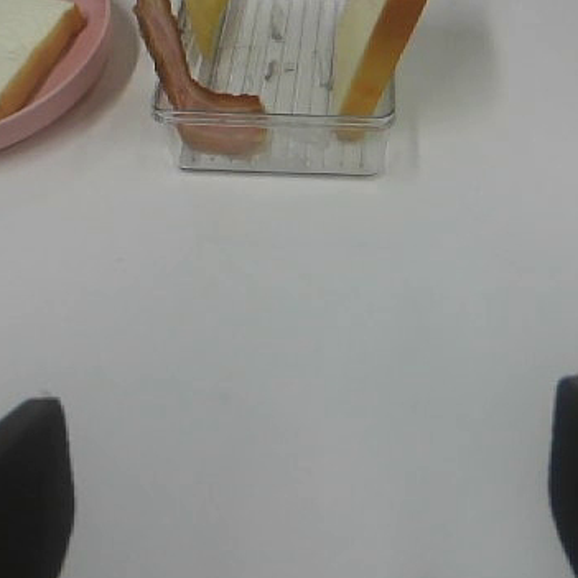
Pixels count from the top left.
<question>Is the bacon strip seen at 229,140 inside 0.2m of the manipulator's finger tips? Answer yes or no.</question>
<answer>No</answer>
